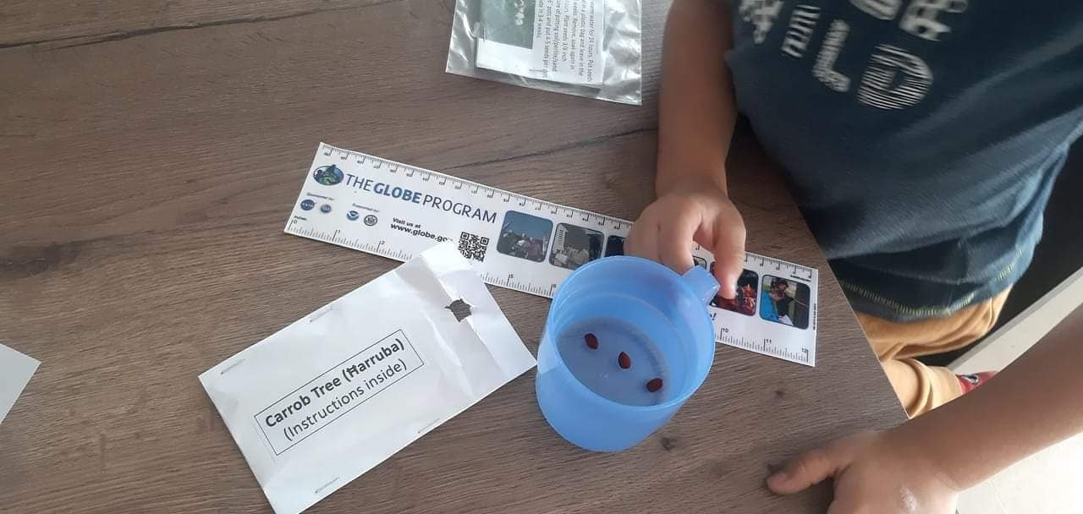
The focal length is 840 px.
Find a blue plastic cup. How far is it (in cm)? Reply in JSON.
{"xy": [623, 350], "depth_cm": 44.1}
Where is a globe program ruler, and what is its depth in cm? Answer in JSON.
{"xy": [529, 243], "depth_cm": 48.1}
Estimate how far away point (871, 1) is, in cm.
46.3
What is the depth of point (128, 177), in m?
0.47
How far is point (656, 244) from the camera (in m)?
0.47
